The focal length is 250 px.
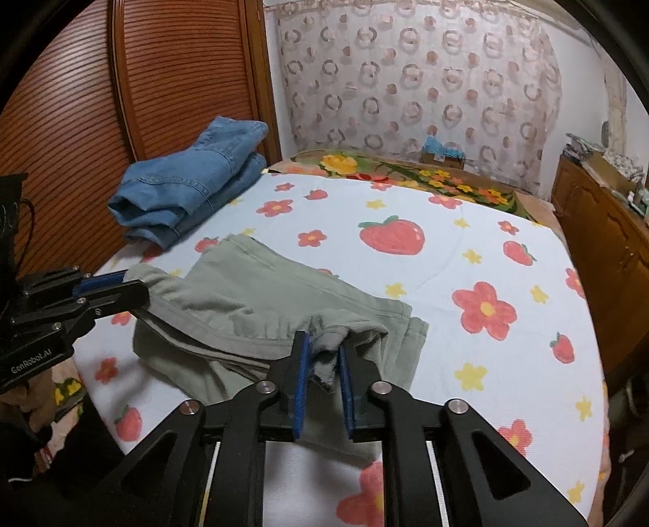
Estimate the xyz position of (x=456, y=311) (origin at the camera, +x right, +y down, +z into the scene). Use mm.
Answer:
(136, 31, 232)

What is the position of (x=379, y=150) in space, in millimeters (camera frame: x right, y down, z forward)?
(450, -1006, 1769)

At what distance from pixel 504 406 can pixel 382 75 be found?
1.982 meters

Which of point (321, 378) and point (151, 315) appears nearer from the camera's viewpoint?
point (321, 378)

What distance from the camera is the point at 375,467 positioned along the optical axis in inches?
5.44

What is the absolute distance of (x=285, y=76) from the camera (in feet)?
5.144

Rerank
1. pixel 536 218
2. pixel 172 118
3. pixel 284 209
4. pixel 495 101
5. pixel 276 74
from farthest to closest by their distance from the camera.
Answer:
pixel 276 74 → pixel 495 101 → pixel 536 218 → pixel 172 118 → pixel 284 209

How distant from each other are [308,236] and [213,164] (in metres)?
0.206

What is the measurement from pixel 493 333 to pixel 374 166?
1.157m

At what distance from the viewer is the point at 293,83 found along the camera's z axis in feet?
5.240

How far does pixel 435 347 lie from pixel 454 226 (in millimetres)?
211

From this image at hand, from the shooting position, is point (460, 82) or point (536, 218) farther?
point (460, 82)

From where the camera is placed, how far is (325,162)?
3.856ft

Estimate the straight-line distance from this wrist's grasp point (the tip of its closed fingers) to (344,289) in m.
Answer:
0.113

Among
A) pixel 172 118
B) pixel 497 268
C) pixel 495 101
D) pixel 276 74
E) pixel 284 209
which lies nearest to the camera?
pixel 497 268

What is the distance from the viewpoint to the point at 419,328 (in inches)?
8.18

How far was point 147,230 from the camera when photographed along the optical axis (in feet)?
1.015

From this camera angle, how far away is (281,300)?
8.83 inches

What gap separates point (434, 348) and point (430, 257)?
128mm

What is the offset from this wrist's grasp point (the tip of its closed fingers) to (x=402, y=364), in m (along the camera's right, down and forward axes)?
(0.062, 0.029, 0.056)

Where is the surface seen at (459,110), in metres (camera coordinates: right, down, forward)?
(0.963, -1.178, 1.297)

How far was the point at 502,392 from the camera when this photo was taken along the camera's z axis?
0.163 metres

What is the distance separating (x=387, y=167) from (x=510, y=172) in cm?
108.8

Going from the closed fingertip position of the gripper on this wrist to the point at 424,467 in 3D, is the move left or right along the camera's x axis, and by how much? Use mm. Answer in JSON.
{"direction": "right", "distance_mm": 24}

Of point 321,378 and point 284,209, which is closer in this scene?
point 321,378

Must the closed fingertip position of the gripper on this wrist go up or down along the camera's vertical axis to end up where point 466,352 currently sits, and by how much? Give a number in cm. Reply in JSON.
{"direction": "down", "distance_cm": 2.8}

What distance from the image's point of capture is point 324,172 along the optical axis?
1099 millimetres
